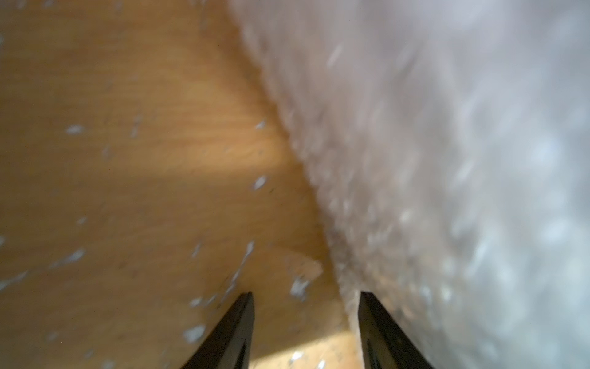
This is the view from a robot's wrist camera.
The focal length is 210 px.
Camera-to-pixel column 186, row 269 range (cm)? It's 8.9 cm away.
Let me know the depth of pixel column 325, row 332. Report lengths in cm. Its depth is about 10.6 cm.
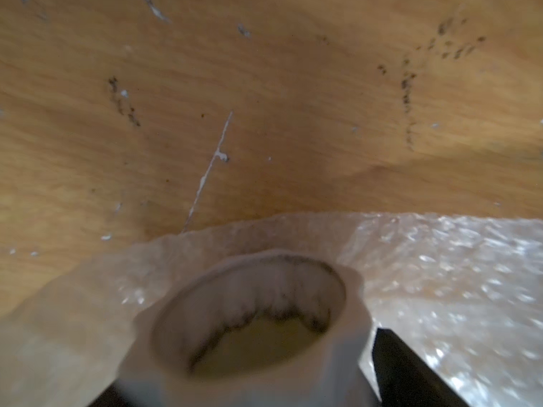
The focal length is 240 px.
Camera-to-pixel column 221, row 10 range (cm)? It's 8.9 cm away.
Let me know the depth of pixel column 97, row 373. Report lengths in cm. Its depth is about 11.5 cm.
